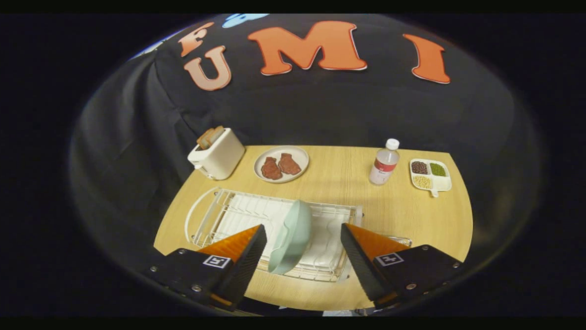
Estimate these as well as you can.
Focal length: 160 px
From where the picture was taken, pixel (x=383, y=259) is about 0.066m away.
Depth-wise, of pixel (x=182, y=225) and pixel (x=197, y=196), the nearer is pixel (x=182, y=225).
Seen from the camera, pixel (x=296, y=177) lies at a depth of 0.528m.
